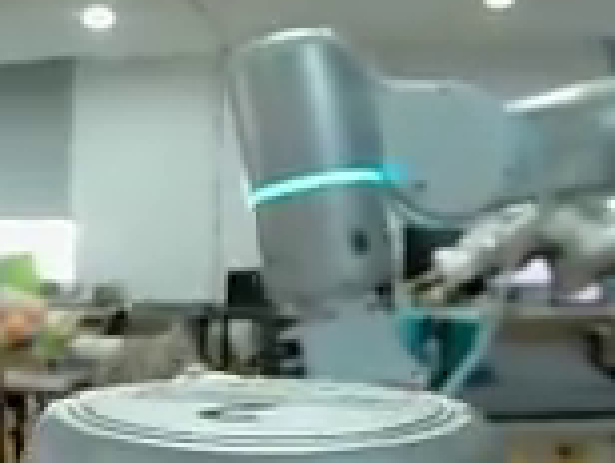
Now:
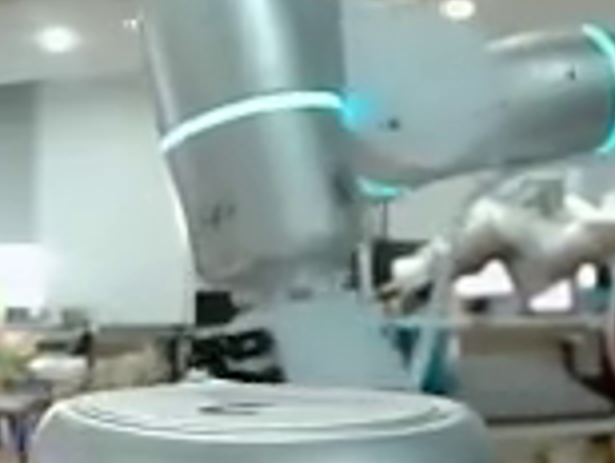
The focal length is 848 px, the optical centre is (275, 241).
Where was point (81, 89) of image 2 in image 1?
[121, 68]
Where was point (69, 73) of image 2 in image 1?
[110, 51]
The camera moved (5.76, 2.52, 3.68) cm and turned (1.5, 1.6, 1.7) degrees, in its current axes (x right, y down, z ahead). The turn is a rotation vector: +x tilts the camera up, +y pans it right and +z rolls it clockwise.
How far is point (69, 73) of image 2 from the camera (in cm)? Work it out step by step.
Match in image 1: (110, 51)
Lens distortion: too large to triangulate
Estimated depth ~ 544.3 cm
